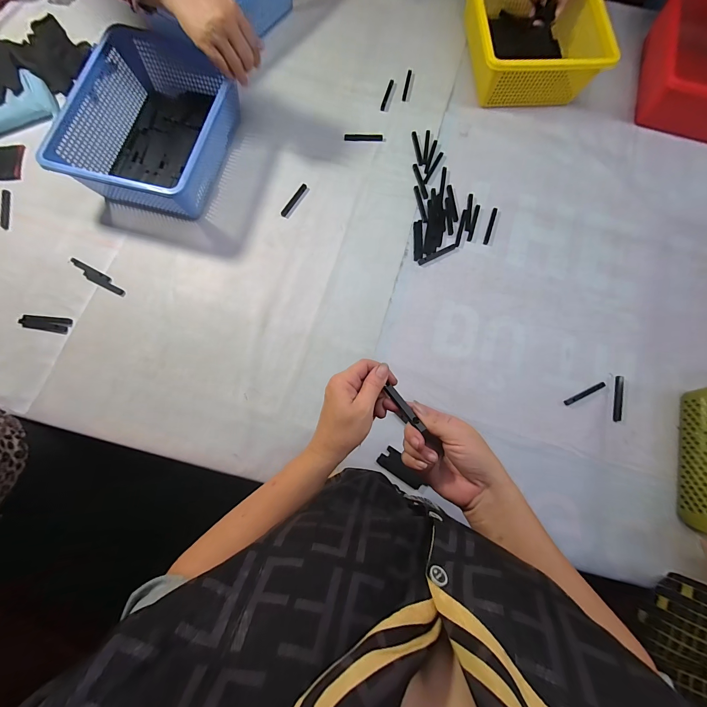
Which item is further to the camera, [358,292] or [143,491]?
[143,491]

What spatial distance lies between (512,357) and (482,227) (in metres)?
0.253

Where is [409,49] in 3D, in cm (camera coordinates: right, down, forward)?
(12.3, -67.1, 69.6)

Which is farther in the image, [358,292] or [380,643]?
[358,292]

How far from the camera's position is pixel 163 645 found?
16.4 centimetres

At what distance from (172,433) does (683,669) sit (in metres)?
0.739

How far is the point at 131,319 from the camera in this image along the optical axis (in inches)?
21.26

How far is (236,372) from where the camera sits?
1.706 ft

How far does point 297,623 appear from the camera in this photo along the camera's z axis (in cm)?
18.5

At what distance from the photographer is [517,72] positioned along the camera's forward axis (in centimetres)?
59.6

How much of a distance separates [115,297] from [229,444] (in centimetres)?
33.2

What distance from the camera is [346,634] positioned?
0.188m

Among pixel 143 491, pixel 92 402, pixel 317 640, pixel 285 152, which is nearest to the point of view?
pixel 317 640

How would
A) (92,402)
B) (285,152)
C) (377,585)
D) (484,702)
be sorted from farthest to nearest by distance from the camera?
(285,152) → (92,402) → (377,585) → (484,702)

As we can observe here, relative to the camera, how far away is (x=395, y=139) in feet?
2.098

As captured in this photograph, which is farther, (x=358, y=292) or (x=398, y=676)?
(x=358, y=292)

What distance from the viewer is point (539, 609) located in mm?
198

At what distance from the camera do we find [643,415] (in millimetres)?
521

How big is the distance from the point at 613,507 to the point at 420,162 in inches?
27.21

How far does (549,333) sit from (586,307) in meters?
0.091

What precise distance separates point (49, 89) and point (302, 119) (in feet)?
1.738

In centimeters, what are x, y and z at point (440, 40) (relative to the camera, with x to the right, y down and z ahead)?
(19.5, -70.4, 70.8)

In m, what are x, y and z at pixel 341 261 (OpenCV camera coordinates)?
(-0.022, -0.169, 0.579)
